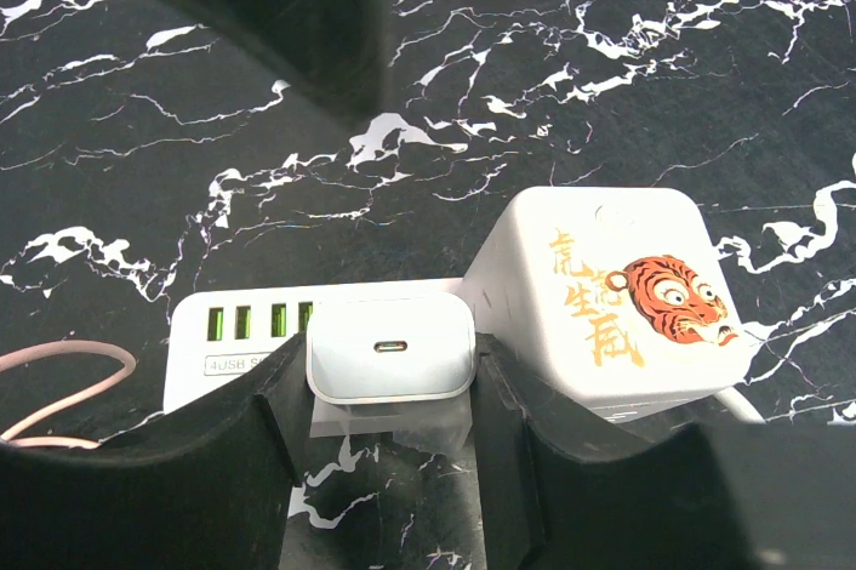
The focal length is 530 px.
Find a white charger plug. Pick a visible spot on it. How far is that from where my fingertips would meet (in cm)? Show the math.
Where the fingertips would meet: at (392, 346), depth ≈ 14.9 cm
White charger plug: at (388, 346), depth ≈ 13.2 cm
Forward = object depth − fingertip depth = 13.2 − 14.9 = -1.7 cm
Right of the fingertips ≈ 0.0 cm
Down from the fingertips ≈ -0.2 cm
Distance = √(forward² + right² + down²) = √((-1.7)² + 0.0² + (-0.2)²) = 1.7 cm
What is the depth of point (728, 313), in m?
0.129
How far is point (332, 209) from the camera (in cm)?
23.7
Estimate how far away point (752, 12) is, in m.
0.309
